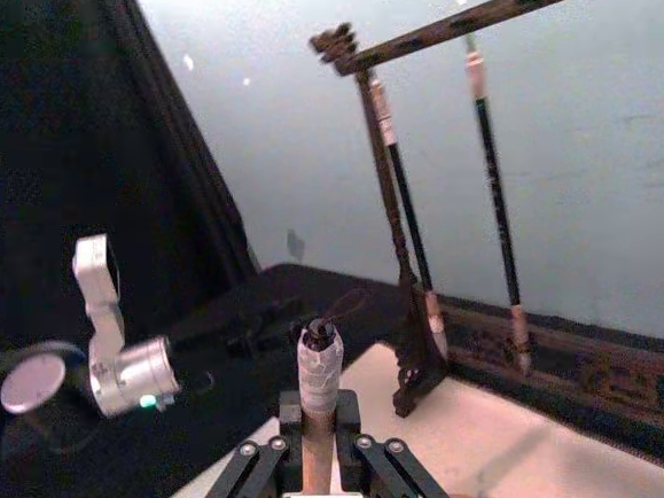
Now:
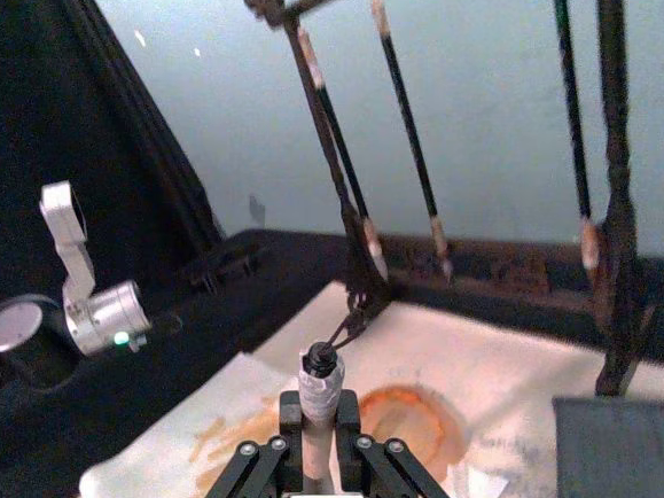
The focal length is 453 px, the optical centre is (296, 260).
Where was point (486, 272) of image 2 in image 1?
[574, 372]
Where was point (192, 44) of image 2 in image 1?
[243, 73]
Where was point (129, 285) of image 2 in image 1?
[160, 343]
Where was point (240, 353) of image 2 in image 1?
[272, 417]
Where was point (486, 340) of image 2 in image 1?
[565, 446]
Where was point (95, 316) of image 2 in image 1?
[122, 376]
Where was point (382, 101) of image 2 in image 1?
[448, 151]
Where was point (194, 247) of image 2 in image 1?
[226, 276]
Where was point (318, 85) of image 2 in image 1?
[389, 140]
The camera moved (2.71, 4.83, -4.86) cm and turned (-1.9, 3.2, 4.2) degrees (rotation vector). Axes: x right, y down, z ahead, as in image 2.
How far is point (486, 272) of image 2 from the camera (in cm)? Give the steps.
Same point in image 1: (574, 372)
Lens distortion: small
With the camera's turn undone = (574, 372) rotated by (1.9, -3.2, -4.2) degrees = (545, 334)
Shift in y = 334 - 272 = 62 px
Pixels from centre = 334 - 260 = 74 px
Depth = (focal length · move down - pixels from centre · move ahead) / shift = (453 · 4.83 - 74 · (-4.86)) / 62 = (2187.99 - (-359.64)) / 62 = 2547.63 / 62 = 41.1 cm
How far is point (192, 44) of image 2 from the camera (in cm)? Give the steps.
Same point in image 1: (243, 73)
Lens distortion: small
With the camera's turn undone = (243, 73) rotated by (1.9, -3.2, -4.2) degrees = (202, 59)
Shift in y = 59 - 44 = 15 px
Pixels from centre = 59 - 260 = -201 px
Depth = (focal length · move down - pixels from centre · move ahead) / shift = (453 · 4.83 - (-201) · (-4.86)) / 15 = (2187.99 - 976.86) / 15 = 1211.13 / 15 = 80.7 cm
